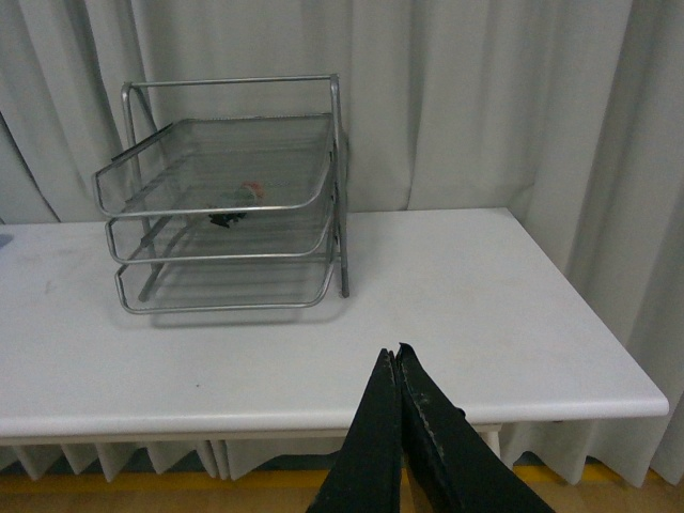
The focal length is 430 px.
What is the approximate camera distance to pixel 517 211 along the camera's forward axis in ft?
2.595

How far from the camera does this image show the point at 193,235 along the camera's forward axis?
728mm

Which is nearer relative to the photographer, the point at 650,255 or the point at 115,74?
the point at 115,74

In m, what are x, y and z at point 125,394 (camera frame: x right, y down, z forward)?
(-0.227, 0.140, 0.443)

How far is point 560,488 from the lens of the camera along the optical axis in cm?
104.5

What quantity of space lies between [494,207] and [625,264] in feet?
0.846

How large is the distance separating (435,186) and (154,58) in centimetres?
49.9

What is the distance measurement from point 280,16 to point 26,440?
622 mm

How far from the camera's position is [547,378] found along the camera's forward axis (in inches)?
17.50

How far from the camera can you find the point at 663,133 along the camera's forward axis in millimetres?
653

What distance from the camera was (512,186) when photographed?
0.778 metres

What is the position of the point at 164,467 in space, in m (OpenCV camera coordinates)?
(-0.442, 0.510, 1.044)

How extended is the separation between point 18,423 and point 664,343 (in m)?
1.027

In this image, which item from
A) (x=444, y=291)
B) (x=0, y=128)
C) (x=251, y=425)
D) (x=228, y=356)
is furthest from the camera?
(x=0, y=128)

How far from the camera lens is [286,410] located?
418 millimetres

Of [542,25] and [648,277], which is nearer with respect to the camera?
[542,25]

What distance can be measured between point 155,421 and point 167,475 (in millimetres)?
824

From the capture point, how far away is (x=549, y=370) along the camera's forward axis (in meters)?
0.455

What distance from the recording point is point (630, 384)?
43.4cm

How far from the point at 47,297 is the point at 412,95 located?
2.053 feet

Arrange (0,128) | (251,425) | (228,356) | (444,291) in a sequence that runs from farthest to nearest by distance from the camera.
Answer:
(0,128), (444,291), (228,356), (251,425)

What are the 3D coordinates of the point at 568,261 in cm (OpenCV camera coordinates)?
(40.4, -0.1, 75.9)
